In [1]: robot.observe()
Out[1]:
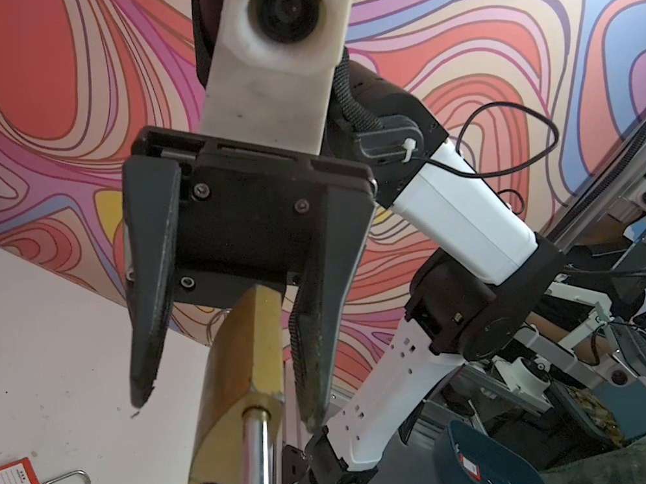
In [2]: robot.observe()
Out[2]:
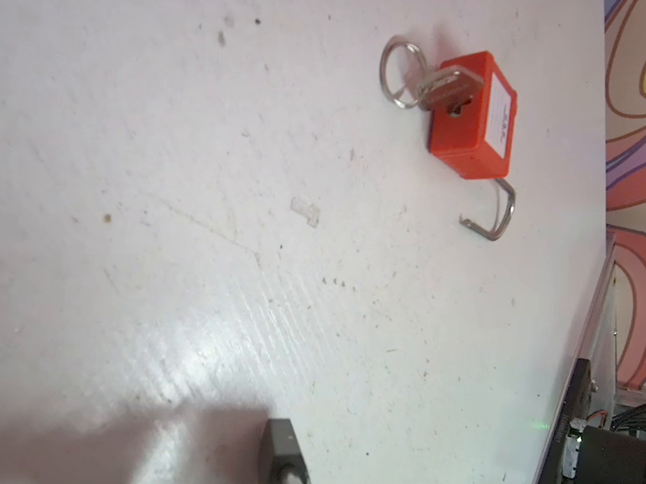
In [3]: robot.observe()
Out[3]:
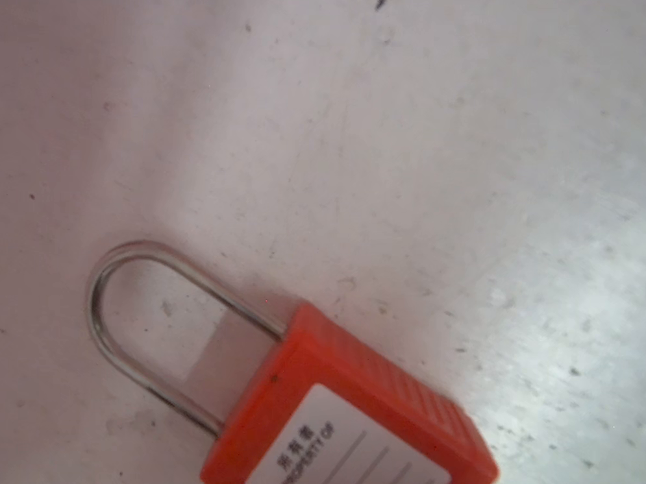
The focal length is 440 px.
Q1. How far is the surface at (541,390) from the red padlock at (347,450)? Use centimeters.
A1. 4.5 centimeters

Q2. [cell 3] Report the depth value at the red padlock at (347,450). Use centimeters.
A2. 8.3 centimeters

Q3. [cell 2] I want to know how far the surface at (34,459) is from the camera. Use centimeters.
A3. 7.6 centimeters

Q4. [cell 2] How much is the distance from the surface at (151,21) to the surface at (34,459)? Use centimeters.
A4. 9.1 centimeters

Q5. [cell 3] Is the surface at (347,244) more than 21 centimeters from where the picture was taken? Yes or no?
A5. no

